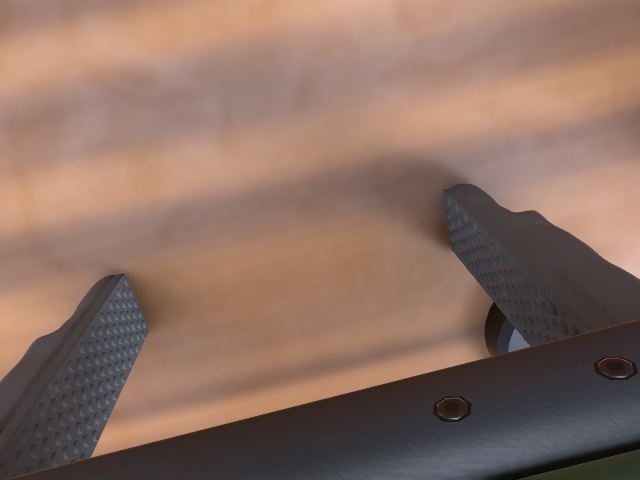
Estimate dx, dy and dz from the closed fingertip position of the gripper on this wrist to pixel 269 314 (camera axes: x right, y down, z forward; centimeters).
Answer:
(-0.8, 1.9, 0.7)

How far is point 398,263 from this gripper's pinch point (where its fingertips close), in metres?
0.04

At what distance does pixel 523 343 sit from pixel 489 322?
0.047ft

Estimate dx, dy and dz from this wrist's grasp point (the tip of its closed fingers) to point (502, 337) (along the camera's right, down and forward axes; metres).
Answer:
(0.074, 0.027, 0.002)

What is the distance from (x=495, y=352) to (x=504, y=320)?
14 millimetres

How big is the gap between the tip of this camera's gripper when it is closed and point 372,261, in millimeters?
28

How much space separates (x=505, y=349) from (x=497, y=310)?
0.046ft

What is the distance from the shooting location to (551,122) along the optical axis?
0.17 m

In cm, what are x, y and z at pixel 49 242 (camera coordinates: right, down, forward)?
(-9.0, 0.1, 17.8)

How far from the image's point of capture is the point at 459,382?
2.79 inches

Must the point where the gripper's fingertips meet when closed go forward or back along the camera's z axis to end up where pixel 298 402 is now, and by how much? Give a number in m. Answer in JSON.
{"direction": "forward", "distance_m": 0.021}

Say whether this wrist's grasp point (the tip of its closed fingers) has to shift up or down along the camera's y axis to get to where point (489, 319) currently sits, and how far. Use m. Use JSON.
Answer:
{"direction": "down", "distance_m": 0.022}

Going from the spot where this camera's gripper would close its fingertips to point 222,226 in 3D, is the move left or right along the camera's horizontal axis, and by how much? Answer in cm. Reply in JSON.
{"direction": "left", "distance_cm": 2.3}

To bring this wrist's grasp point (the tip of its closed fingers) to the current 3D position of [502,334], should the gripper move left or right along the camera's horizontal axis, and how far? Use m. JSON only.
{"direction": "right", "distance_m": 0.074}

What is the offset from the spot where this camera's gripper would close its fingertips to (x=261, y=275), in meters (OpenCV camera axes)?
(-0.011, 0.005, 0.002)

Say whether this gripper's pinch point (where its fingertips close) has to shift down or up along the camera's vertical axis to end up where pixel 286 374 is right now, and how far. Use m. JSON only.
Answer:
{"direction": "down", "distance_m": 0.043}

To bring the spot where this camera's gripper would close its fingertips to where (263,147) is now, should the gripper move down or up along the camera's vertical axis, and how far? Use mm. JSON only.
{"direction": "up", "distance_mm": 37}

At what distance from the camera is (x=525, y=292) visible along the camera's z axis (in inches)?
4.74

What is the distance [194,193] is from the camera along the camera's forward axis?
6.90 inches

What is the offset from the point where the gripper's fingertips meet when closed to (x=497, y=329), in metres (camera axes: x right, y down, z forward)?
(0.073, 0.024, 0.004)
